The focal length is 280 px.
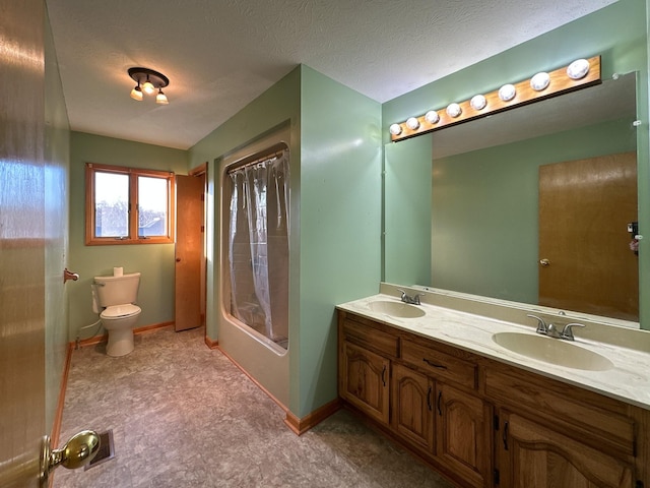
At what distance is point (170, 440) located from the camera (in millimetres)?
1812

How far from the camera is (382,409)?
1.82 m

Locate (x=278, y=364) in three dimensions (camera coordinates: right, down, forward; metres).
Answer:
(-0.36, 0.93, 2.17)

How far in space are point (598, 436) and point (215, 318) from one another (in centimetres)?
314

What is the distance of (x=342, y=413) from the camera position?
6.90 ft

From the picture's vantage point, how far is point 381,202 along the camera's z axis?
8.04 ft

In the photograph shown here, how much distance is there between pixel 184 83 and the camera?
7.00 ft

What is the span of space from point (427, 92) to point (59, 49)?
2452 millimetres

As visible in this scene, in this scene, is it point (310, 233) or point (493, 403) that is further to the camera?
point (310, 233)

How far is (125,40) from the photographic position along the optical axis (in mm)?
1656

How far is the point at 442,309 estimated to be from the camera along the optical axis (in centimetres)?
203

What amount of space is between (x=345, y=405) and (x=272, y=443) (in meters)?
0.59

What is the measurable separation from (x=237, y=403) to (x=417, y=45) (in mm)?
2797

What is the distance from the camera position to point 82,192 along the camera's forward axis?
318cm

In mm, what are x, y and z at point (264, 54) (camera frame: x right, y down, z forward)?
(-384, -1203, 1779)

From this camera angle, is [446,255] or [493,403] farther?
[446,255]

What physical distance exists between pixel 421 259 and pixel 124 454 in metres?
2.39

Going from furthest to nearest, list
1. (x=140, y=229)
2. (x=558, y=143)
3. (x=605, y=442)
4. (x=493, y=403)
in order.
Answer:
(x=140, y=229) → (x=558, y=143) → (x=493, y=403) → (x=605, y=442)

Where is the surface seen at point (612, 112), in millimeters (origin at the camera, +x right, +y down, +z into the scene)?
(1468, -670, 1428)

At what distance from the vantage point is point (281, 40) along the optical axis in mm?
1647

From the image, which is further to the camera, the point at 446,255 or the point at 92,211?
the point at 92,211

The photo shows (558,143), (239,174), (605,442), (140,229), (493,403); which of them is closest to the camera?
(605,442)

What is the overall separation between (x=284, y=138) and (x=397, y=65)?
925 millimetres
